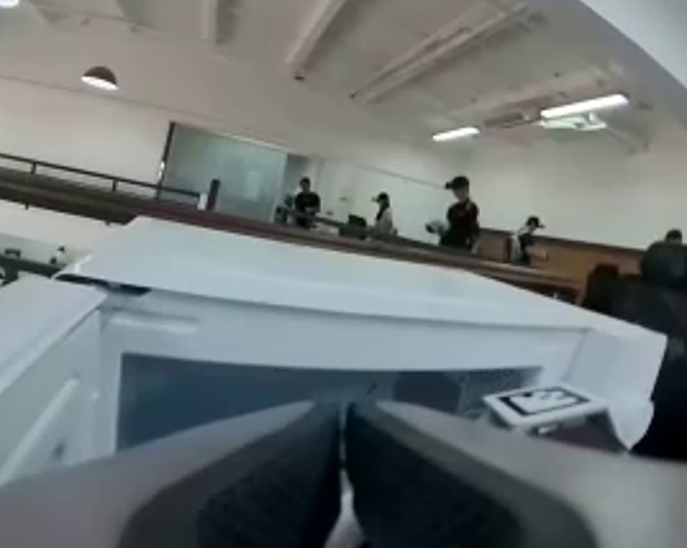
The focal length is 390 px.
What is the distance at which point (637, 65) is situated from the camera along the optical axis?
1.497 m

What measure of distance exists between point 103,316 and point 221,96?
4.743 m

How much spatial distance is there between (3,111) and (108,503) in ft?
17.511

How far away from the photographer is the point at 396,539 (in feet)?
0.312

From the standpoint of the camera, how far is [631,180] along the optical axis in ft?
12.058

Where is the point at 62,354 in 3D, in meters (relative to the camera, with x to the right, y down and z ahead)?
(-0.084, 0.027, 0.102)

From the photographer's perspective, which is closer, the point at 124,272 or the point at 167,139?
the point at 124,272

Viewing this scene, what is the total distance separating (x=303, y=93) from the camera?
175.26 inches

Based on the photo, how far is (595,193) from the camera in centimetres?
391.7

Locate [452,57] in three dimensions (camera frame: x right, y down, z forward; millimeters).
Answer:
(1146, -2196, 3520)

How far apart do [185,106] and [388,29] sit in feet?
8.109

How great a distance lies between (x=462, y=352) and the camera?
0.237 m

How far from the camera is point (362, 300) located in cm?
20.2

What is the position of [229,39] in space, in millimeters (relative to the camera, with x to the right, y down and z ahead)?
(-1368, -2776, 3981)

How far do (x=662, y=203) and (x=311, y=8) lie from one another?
166.33 inches

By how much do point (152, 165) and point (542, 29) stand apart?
4.288 metres

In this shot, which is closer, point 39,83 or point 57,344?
point 57,344

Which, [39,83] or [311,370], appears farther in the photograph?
[39,83]

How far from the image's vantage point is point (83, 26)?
3.420m

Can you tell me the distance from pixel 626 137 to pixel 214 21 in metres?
4.750

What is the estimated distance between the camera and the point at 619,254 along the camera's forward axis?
3.656 m

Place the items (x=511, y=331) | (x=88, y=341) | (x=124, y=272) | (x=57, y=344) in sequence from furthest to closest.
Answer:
1. (x=511, y=331)
2. (x=124, y=272)
3. (x=88, y=341)
4. (x=57, y=344)

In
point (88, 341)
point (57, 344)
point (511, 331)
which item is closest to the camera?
point (57, 344)
